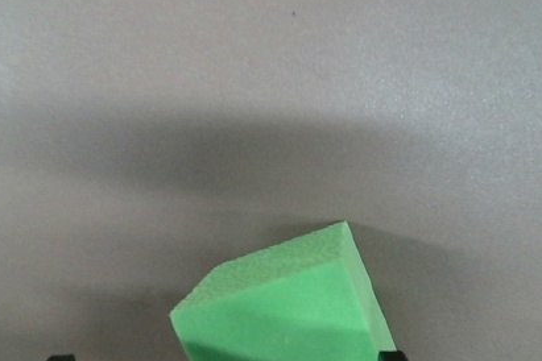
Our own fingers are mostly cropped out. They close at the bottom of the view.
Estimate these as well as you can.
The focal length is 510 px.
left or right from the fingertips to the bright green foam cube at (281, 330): right
